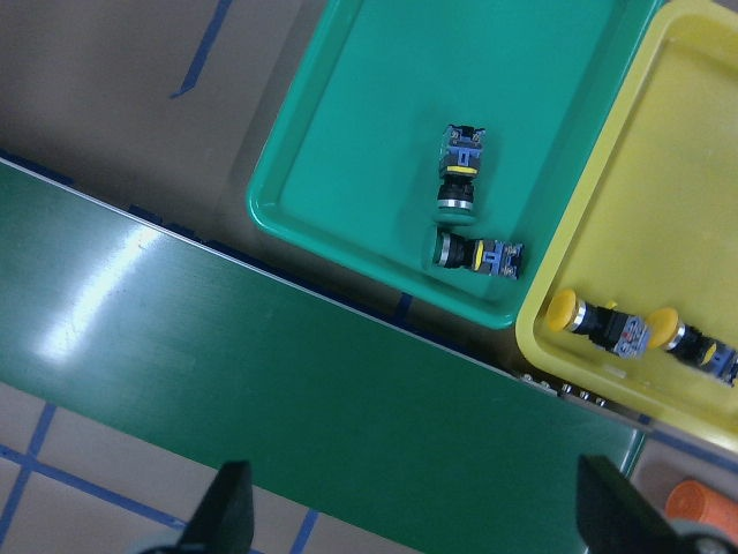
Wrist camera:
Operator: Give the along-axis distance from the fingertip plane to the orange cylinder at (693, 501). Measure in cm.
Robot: 28.9 cm
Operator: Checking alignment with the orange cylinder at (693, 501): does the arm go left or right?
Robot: right
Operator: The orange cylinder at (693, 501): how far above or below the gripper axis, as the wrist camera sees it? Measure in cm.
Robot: down 17.1 cm
